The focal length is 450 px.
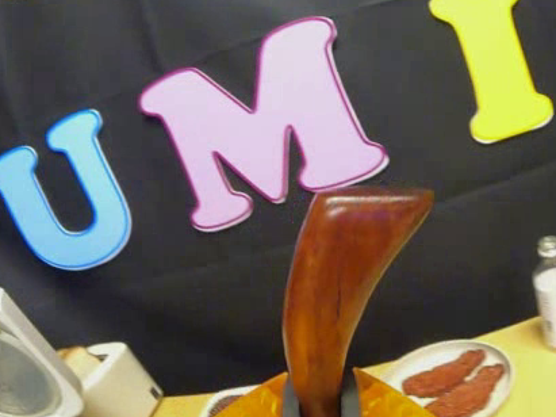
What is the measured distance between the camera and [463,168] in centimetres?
67.0

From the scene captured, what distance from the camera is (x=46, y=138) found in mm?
742

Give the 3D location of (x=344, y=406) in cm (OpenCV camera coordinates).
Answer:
(1.7, 6.4, 10.9)

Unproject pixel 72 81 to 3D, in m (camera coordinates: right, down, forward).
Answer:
(-0.388, -0.257, 0.710)

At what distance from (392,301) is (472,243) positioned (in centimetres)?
18.4

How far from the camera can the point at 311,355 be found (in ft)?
0.366

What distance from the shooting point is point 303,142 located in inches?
27.47

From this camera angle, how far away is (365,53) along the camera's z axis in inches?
25.27

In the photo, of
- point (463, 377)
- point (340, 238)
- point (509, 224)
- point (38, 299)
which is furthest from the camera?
point (38, 299)

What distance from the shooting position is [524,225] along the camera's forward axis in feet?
2.231

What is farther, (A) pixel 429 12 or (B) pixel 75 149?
(B) pixel 75 149

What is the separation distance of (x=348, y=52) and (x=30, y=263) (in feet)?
2.522

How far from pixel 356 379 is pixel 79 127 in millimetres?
760

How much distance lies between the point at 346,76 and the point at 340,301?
617 millimetres

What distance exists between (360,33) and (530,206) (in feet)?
1.474

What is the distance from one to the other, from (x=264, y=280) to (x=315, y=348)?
0.673 metres

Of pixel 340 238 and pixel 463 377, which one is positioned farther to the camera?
pixel 463 377

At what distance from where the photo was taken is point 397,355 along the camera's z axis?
0.774 meters

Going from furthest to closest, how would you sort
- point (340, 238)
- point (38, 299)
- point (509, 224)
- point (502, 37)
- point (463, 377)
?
point (38, 299), point (509, 224), point (502, 37), point (463, 377), point (340, 238)

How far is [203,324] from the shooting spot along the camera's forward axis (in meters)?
0.817

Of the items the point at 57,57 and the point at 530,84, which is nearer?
the point at 530,84

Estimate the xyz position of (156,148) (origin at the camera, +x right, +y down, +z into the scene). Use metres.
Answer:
(-0.213, -0.116, 0.728)

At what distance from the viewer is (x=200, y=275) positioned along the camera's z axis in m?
0.786
